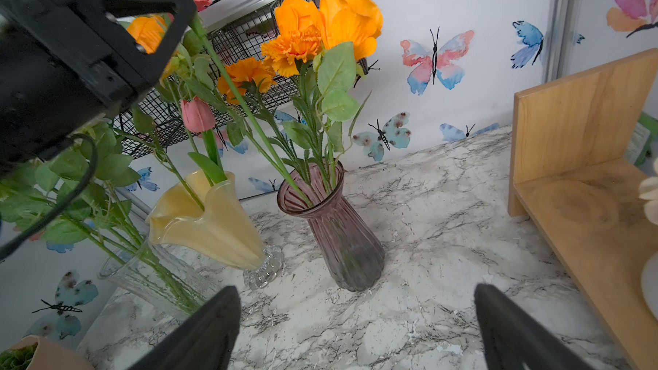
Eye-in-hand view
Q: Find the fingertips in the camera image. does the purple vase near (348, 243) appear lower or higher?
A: higher
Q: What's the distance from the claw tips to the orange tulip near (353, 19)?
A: 23.3 cm
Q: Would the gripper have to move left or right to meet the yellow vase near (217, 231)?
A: left
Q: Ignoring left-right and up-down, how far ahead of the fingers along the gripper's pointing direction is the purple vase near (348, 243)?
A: 21.6 cm
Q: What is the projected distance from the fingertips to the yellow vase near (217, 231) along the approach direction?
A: 23.0 cm
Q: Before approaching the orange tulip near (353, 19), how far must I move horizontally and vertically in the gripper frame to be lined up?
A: left: 0.1 cm, up: 9.8 cm
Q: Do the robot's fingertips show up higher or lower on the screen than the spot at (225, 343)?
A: higher
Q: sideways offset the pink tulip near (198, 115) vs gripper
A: left: 20.8 cm
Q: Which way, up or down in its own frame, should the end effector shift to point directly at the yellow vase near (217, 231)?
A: down
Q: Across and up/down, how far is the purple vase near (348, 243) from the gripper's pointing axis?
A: left: 0.7 cm, down: 17.8 cm
